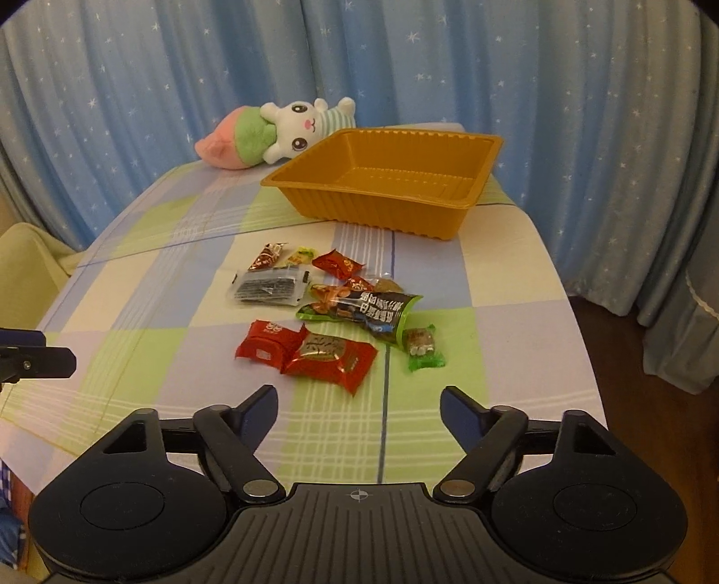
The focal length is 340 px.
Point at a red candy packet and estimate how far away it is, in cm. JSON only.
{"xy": [343, 361], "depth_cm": 24.7}
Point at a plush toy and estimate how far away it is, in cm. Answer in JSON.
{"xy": [268, 132], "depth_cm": 57.4}
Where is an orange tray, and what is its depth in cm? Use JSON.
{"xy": [410, 181], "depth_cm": 47.1}
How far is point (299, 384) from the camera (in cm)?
26.9
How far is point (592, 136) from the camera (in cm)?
70.2
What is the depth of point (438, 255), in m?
0.353
